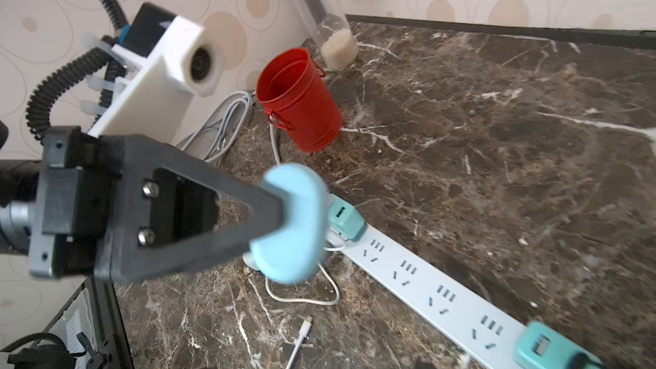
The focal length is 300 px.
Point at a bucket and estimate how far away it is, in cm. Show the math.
Location: (300, 107)
Edges: (268, 119), (326, 87)
Apparent span = sqrt((326 - 268)**2 + (119 - 87)**2) = 66 px
True span ~ 9.6 cm
Distance from the camera = focal length * true span / apparent span = 300 * 9.6 / 66 = 43.6 cm
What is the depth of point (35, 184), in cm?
16.3
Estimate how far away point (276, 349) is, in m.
0.372
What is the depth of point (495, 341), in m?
0.245
